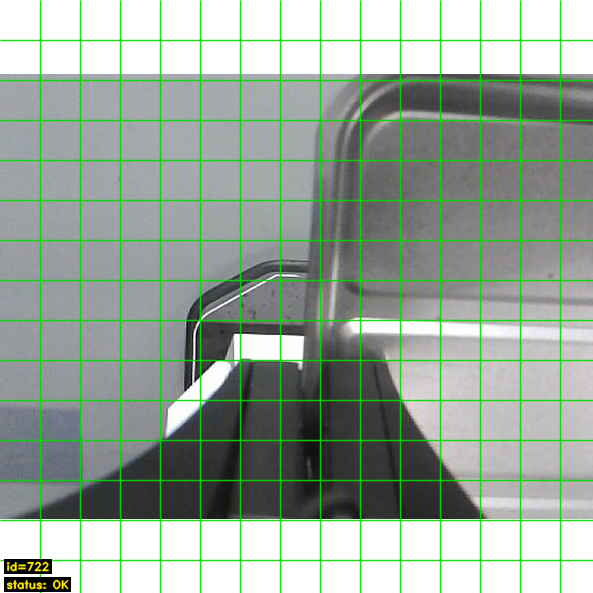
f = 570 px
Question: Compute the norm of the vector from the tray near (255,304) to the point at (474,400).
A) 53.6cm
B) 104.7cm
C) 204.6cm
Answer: B

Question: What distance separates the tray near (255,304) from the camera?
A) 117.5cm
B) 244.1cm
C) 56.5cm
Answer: A

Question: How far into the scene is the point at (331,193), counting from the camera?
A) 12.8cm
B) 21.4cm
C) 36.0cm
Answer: A

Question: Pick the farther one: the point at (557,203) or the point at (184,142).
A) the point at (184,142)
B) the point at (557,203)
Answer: A

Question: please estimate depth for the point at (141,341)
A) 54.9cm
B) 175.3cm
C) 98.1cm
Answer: C

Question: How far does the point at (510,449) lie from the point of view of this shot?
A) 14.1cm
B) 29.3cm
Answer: A

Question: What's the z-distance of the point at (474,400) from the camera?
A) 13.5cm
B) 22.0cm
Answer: A

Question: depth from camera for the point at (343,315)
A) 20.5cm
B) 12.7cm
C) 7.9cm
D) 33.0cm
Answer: B

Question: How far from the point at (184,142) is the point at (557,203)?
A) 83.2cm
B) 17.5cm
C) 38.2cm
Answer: A

